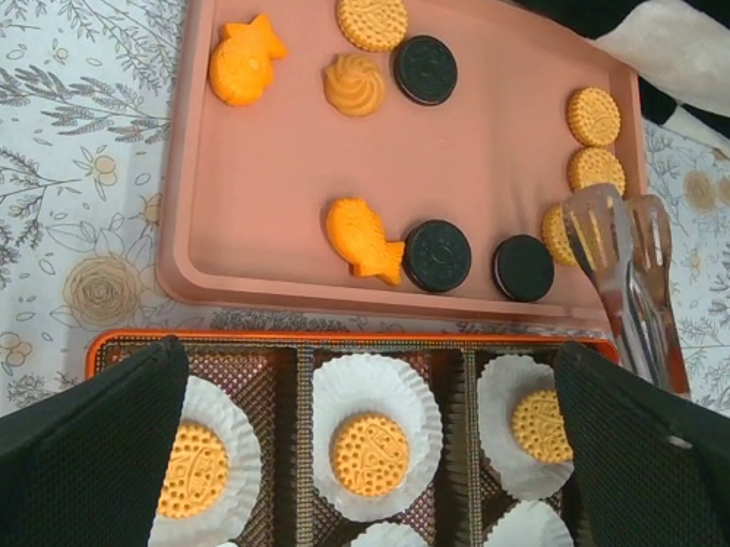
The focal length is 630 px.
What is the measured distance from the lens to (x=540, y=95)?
1.543ft

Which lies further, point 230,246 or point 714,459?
point 230,246

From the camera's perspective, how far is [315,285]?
0.350 m

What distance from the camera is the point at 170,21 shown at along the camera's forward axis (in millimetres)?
385

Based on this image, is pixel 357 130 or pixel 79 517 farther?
pixel 357 130

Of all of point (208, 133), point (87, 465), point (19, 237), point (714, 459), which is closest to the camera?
point (714, 459)

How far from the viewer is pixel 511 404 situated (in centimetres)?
42.9

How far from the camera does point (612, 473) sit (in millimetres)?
112

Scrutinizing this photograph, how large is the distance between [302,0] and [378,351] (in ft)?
0.752

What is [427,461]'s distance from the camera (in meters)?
0.388

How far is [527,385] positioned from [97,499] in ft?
1.207

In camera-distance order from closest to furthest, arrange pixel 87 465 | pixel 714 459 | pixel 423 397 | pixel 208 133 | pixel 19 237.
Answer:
pixel 714 459, pixel 87 465, pixel 19 237, pixel 208 133, pixel 423 397

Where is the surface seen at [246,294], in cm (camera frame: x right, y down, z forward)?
(-6.3, 1.1, 34.0)

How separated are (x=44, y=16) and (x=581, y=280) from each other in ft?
1.268

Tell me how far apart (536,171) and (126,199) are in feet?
0.920

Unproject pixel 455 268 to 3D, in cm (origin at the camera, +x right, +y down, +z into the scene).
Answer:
(5.8, -0.3, 40.1)

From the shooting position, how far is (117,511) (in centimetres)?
11.0

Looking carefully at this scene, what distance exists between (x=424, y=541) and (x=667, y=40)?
367mm

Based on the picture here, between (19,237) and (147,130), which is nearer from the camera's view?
(19,237)

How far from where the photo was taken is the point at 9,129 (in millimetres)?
340

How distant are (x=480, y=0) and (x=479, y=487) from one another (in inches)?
12.82

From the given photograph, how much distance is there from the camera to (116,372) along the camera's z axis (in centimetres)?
12.0

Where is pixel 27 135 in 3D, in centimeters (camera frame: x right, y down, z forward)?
(-18.3, -7.5, 34.3)
